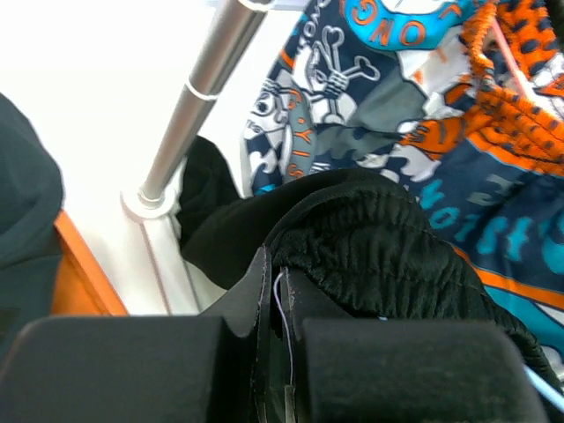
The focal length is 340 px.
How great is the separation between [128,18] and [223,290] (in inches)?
15.49

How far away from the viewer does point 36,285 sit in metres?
0.261

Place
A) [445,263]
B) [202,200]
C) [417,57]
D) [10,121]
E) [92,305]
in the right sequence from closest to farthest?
1. [445,263]
2. [10,121]
3. [417,57]
4. [92,305]
5. [202,200]

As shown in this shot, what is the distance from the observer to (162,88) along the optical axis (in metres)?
0.462

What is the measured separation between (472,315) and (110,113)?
0.442m

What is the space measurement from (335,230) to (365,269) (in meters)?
0.021

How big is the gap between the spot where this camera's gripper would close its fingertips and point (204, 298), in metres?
0.291

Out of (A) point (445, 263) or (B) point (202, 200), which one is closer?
(A) point (445, 263)

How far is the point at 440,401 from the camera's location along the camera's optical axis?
0.097ft

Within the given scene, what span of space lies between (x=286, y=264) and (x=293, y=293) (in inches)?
1.12

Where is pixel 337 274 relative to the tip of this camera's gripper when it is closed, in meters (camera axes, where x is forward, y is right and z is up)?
(-0.021, 0.022, -0.003)

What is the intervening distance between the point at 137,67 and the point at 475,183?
1.412ft

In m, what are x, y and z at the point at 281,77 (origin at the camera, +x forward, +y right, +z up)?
(0.446, -0.002, 0.178)

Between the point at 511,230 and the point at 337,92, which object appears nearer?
the point at 511,230

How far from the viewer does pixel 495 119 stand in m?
0.240

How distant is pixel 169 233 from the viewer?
402 millimetres

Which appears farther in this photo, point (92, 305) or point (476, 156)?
point (92, 305)

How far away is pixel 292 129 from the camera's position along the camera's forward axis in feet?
1.301

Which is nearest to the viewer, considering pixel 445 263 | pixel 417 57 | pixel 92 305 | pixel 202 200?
pixel 445 263

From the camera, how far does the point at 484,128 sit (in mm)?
251

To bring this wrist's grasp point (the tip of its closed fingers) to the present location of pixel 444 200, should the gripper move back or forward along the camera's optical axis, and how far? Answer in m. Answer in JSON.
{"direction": "forward", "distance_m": 0.117}

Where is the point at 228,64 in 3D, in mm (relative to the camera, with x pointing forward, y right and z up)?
(173, -28, 76)

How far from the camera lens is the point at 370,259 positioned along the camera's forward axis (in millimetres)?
131

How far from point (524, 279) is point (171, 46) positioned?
1.639ft

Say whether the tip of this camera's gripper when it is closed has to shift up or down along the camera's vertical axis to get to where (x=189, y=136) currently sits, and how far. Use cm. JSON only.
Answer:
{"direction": "up", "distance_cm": 7.5}

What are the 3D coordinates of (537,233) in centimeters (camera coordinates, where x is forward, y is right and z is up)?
(21.7, 16.2, -1.2)

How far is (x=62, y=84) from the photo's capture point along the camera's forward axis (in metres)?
0.411
